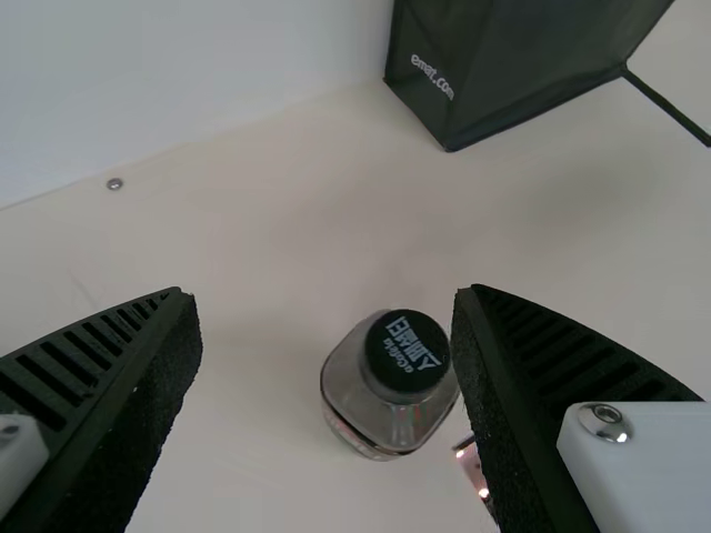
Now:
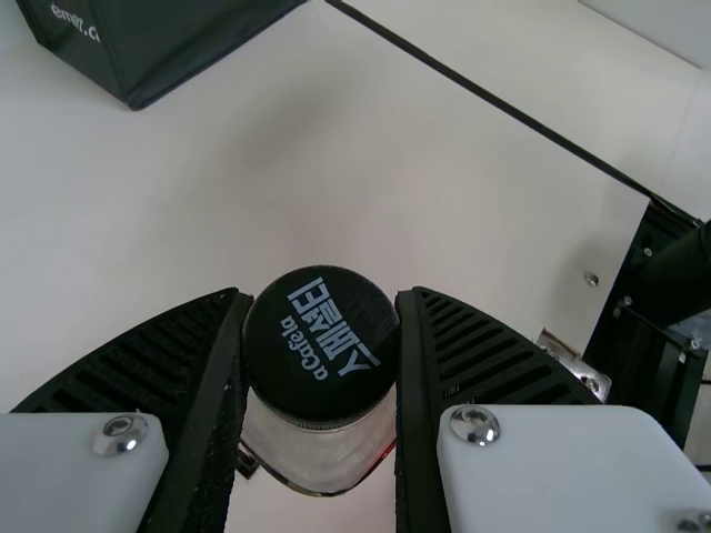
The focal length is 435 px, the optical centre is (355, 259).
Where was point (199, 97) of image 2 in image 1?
[503, 152]
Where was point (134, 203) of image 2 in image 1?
[436, 236]
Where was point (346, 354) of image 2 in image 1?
moved
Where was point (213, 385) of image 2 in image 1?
on the gripper
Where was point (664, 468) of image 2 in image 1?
on the gripper
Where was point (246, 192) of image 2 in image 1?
[533, 254]
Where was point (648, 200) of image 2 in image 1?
out of view
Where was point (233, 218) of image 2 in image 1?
[519, 275]
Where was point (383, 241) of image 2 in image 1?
[662, 343]
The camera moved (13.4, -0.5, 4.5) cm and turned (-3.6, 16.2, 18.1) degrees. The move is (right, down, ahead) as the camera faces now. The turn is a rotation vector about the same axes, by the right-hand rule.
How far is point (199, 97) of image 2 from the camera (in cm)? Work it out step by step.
Same point in image 1: (503, 152)
Lens distortion: small
With the camera's turn undone = (503, 152) rotated by (3.6, -16.2, -18.1) degrees = (335, 107)
Shift in x = 335 - 199 = 136 px
Pixels from centre = 335 - 355 = -20 px
Depth = (focal length * move right - pixels from centre * move ahead) / shift = (435 * 13.4 - (-20) * 4.5) / 136 = (5829 - (-90)) / 136 = 5919 / 136 = 43.5 cm
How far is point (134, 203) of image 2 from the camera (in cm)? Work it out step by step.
Same point in image 1: (436, 236)
Lens distortion: small
With the camera's turn undone = (436, 236) rotated by (3.6, -16.2, -18.1) degrees = (299, 204)
Shift in x = 299 - 134 = 165 px
Pixels from centre = 299 - 355 = -56 px
Depth = (focal length * move right - pixels from centre * move ahead) / shift = (435 * 13.4 - (-56) * 4.5) / 165 = (5829 - (-252)) / 165 = 6081 / 165 = 36.9 cm
